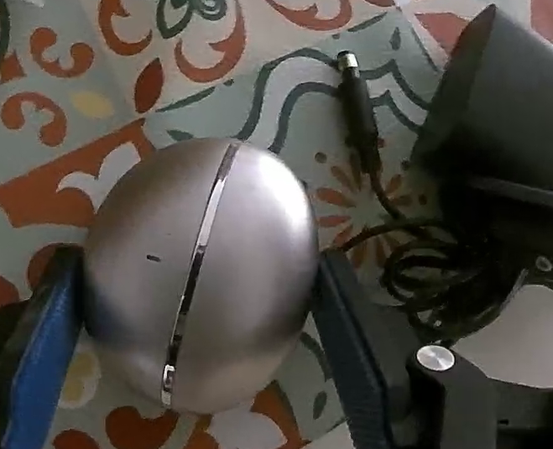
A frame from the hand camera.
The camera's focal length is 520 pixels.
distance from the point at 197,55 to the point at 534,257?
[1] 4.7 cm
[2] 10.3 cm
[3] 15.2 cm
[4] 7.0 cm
2
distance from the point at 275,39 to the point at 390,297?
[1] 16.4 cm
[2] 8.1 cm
2
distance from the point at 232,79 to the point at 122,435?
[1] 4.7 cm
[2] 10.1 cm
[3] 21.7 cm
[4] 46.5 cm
2
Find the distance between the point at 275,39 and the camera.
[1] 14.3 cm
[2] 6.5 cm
1
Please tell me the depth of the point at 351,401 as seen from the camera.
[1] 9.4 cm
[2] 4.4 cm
1
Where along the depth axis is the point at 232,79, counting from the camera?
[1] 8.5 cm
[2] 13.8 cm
2
